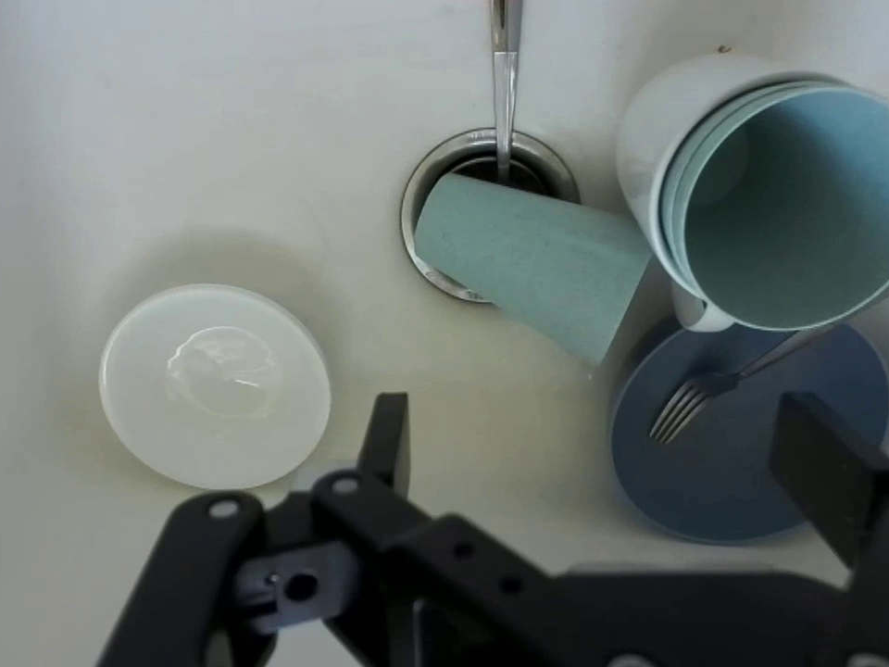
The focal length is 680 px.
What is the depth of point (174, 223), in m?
0.413
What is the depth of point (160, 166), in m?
0.398
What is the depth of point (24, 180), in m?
0.382
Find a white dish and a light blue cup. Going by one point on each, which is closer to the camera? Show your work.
White dish: at (212, 367), depth ~ 43.7 cm
Light blue cup: at (796, 183), depth ~ 31.4 cm
Depths: 31.4 < 43.7
Closer to the camera: light blue cup
